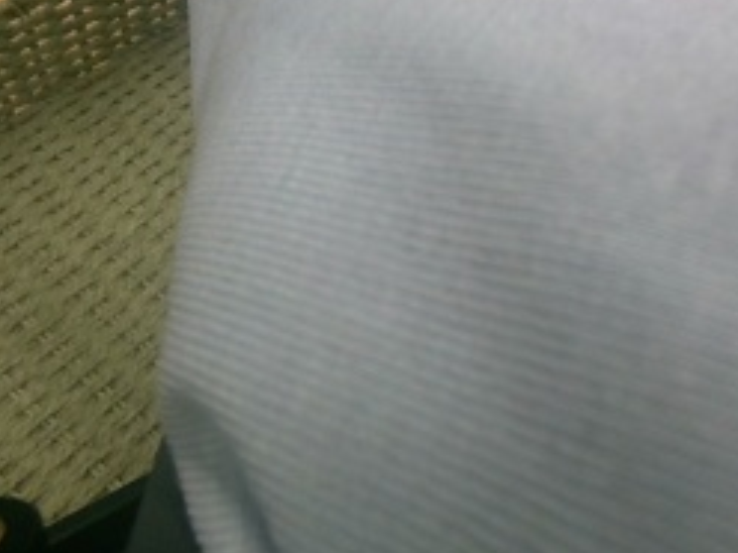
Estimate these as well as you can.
The distance from the camera to the surface at x=424, y=459 is 5.6 centimeters.
The distance from the camera to the surface at x=13, y=227 is 31.9 centimeters.
Along the camera's viewing axis, the surface at x=4, y=43 is 31.9 centimeters out.
When the surface at x=75, y=132 and the surface at x=114, y=530 are compared by distance to the camera, the closer is the surface at x=114, y=530.
The straight-line distance between the surface at x=13, y=227 and the surface at x=4, y=43 is 9.1 centimeters.
The surface at x=114, y=426 has a depth from the camera of 27.3 centimeters.
As the crow flies, the surface at x=114, y=530 to the surface at x=183, y=165 is 29.8 centimeters.
